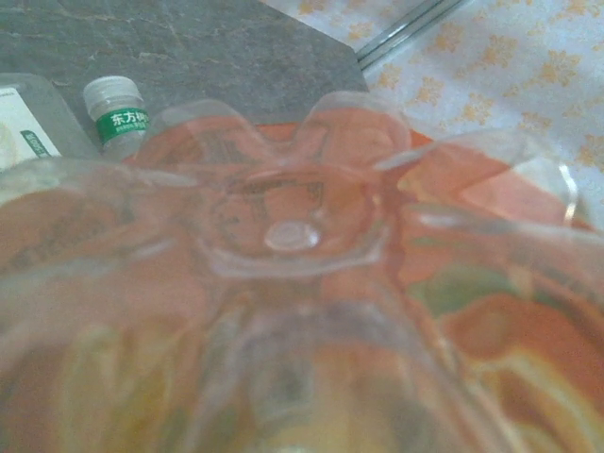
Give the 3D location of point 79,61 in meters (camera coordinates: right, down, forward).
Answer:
(-0.183, -0.140, 0.310)

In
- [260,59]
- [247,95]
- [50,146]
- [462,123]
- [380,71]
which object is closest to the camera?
[50,146]

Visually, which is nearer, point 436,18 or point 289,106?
point 289,106

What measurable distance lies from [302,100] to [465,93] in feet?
1.028

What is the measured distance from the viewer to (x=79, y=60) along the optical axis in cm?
31.0

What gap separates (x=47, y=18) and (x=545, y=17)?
658 millimetres

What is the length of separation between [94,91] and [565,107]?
62.9 centimetres

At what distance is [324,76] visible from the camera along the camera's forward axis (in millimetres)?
610

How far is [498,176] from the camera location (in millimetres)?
172

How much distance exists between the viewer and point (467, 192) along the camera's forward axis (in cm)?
17.4

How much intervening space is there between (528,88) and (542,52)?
0.175 ft

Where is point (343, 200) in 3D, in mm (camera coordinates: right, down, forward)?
(22, -13, 178)

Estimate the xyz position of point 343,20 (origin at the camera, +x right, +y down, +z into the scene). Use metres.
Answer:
(0.080, -0.362, 0.645)

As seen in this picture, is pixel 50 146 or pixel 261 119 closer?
pixel 50 146

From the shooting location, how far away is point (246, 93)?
45.5cm

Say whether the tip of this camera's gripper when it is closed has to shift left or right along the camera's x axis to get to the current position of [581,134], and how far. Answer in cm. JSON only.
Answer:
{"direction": "right", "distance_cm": 42.1}

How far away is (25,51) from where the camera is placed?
281 millimetres

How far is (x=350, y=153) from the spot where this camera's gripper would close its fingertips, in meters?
0.121

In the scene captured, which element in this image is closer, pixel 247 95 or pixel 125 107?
pixel 125 107

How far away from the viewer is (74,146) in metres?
0.233

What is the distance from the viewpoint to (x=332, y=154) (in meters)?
0.188

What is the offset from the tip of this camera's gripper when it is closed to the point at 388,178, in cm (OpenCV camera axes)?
(4.3, -5.8, 8.5)

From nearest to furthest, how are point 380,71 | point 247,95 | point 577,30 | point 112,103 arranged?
point 112,103 < point 247,95 < point 577,30 < point 380,71

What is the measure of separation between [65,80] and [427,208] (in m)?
0.297

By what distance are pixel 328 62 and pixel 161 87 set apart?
14.25 inches

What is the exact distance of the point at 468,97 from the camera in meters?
0.646
